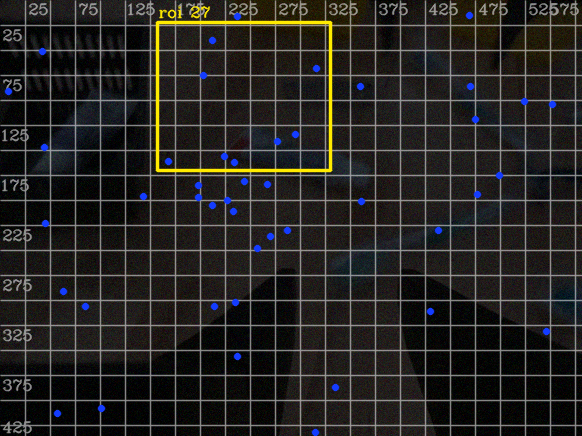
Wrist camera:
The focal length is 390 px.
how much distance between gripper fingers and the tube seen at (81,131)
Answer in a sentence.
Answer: From the end effector fingertips to the tube seen at (81,131) it is 22.0 cm.
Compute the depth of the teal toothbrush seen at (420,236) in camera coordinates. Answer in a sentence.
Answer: The estimated depth of the teal toothbrush seen at (420,236) from the camera is 24.7 cm.
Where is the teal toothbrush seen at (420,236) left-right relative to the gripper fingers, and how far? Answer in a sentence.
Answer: To be in line with the teal toothbrush seen at (420,236), the fingertips should slide 5.6 cm to the right.
